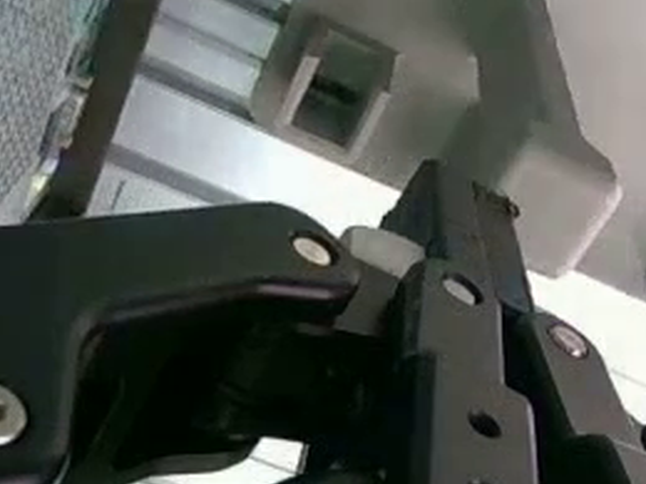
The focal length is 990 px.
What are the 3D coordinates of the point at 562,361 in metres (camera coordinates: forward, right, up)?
(0.118, 0.029, -0.014)

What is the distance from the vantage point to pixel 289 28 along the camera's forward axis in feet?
1.145

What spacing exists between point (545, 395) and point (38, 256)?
5.8 centimetres

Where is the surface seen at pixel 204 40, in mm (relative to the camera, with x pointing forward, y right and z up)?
(359, -42, 72)

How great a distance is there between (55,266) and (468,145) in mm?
270

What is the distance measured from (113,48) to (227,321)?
0.257 meters

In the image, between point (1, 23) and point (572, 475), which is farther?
point (1, 23)

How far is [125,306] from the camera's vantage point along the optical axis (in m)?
0.090

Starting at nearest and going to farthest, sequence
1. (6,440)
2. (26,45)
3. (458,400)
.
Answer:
(6,440), (458,400), (26,45)

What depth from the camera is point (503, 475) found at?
8.5 centimetres

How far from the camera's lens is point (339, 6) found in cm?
34.3

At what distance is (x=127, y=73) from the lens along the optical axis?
347 mm

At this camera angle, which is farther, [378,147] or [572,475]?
[378,147]

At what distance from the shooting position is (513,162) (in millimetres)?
214

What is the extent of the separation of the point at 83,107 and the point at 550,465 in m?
0.280

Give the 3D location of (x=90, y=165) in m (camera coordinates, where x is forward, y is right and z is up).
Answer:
(0.367, -0.085, 0.028)

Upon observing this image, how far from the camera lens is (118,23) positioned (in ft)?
1.111

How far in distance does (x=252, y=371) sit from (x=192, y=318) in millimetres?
15

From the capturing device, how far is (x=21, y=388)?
0.075 metres

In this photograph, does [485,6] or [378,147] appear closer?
[485,6]

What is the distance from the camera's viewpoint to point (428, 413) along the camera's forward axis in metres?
0.089

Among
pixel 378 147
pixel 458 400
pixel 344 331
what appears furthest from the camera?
pixel 378 147

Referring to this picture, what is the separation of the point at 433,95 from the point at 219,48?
79 mm
